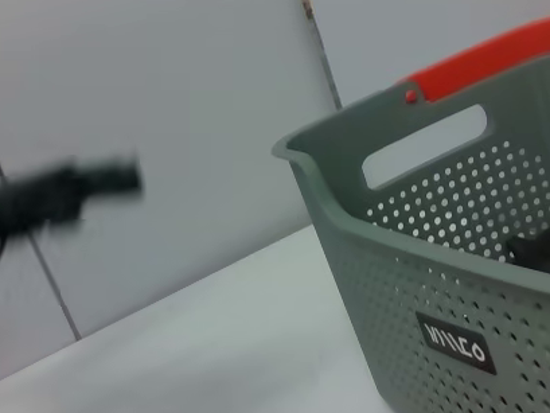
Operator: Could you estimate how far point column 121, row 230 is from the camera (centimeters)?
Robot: Approx. 89.0 centimeters
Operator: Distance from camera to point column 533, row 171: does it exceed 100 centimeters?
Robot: No
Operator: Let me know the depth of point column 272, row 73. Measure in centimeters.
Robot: Approx. 93.5 centimeters
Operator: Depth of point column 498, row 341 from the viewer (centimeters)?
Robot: Approx. 37.6 centimeters
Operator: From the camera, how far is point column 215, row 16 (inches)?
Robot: Approx. 35.3 inches
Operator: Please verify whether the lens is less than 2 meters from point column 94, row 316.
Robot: Yes
